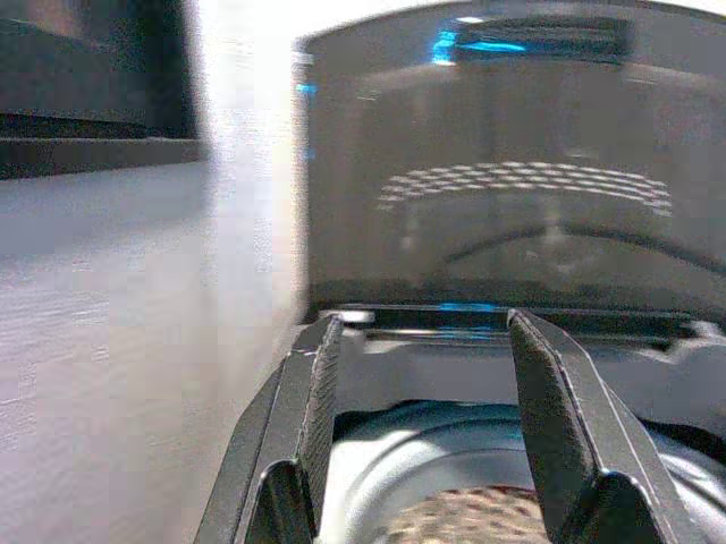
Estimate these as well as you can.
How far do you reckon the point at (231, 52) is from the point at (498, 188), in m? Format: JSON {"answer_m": 0.401}
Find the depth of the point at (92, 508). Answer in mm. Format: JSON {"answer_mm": 408}
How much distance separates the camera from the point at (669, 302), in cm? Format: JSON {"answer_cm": 46.7}
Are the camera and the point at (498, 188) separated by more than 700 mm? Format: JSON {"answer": false}
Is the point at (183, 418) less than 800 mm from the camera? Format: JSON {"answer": true}
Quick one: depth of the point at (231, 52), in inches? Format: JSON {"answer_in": 23.8}
